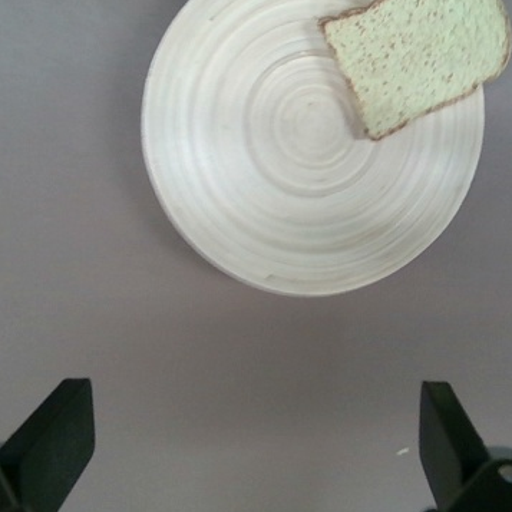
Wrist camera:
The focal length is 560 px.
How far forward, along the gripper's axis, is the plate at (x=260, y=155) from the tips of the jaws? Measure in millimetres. 347mm.
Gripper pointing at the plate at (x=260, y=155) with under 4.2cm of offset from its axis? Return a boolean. False
